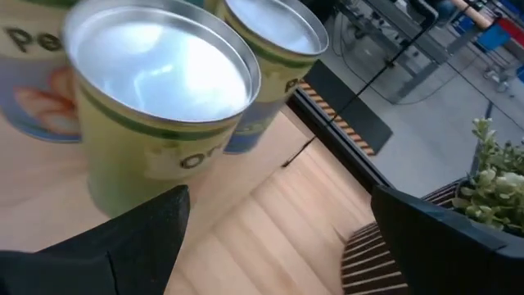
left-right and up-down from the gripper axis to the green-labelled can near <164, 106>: Left 1.8 inches, up 1.4 inches.
